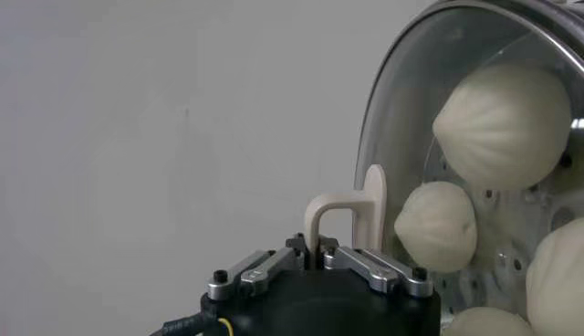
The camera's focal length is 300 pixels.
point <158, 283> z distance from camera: 20.3 inches
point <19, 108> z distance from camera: 18.6 inches
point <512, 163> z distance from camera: 6.7 inches
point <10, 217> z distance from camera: 19.2 inches
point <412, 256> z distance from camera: 10.6 inches
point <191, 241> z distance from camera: 20.0 inches
